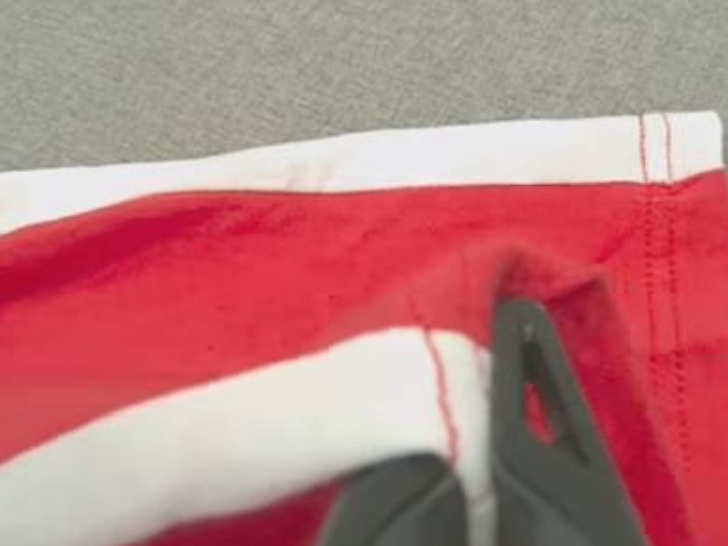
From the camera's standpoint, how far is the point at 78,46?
0.896 ft

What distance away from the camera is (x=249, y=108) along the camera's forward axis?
0.795 ft

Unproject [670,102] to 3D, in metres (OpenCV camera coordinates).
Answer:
(0.072, -0.040, 0.211)

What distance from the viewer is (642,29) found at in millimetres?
226

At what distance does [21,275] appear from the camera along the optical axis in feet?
0.70

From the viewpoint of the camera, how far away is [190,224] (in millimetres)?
213

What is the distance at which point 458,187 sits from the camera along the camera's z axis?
0.673 ft

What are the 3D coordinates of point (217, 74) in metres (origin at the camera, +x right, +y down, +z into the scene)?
(-0.039, -0.053, 0.253)

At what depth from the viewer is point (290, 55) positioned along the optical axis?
0.819 feet

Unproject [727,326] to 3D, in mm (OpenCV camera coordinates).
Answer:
(71, 11, 177)

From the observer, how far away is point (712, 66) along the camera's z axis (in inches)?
8.41

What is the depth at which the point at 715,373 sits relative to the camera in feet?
0.56
